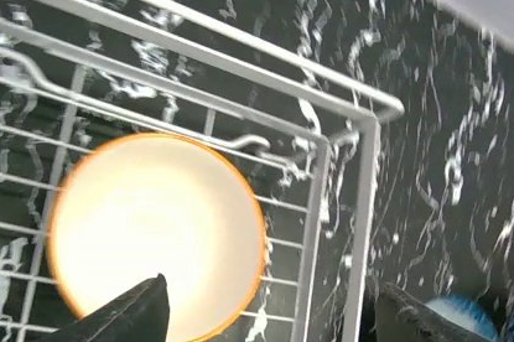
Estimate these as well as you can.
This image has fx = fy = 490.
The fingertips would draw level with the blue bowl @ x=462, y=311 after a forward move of 12.8 centimeters.
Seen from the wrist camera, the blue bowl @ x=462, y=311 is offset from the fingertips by 15.7 centimeters right.
